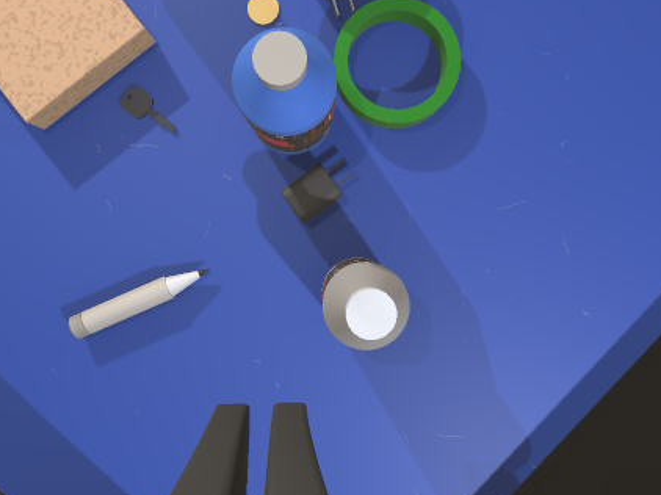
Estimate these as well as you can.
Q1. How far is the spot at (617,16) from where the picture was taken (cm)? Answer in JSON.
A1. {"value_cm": 49.3}

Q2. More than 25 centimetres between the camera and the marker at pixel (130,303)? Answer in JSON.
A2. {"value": true}

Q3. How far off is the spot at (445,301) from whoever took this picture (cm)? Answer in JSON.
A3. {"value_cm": 49.6}

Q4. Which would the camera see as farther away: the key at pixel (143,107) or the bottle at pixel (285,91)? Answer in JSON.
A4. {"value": "key"}

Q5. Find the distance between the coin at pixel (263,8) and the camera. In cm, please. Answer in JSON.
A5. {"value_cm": 48.6}

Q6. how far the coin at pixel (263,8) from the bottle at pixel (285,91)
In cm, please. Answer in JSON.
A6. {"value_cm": 16.8}

